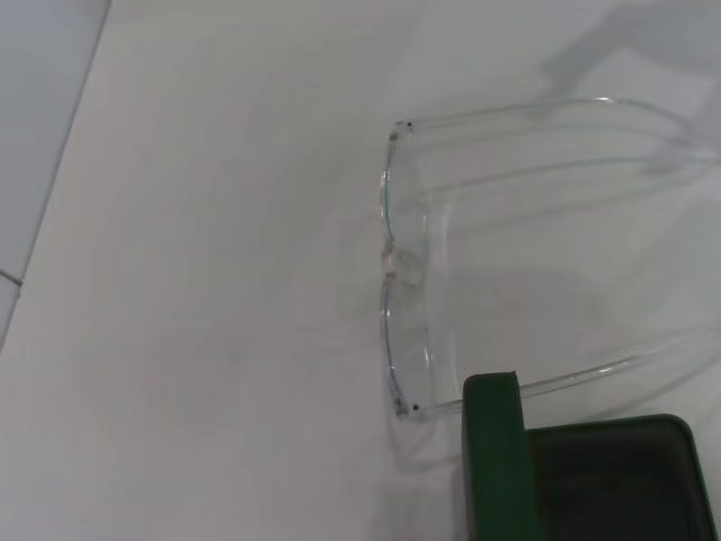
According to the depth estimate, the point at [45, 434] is 368 millimeters from the camera.
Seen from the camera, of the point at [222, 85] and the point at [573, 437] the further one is the point at [222, 85].
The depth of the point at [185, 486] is 319 millimeters.
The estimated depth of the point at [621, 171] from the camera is 310 millimeters.
